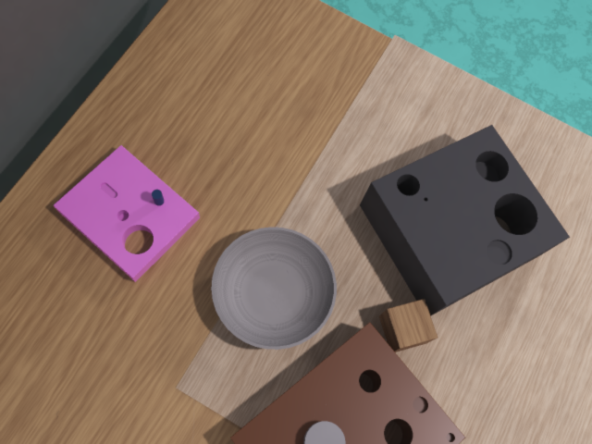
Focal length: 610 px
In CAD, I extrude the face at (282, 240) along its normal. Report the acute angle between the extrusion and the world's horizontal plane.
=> About 40°.
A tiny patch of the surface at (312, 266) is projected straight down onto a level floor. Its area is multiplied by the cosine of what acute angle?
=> About 42°.
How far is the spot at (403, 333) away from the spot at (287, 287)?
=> About 0.133 m.
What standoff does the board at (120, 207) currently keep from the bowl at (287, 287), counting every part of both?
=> About 0.055 m.
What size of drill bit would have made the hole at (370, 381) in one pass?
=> About 0.022 m.
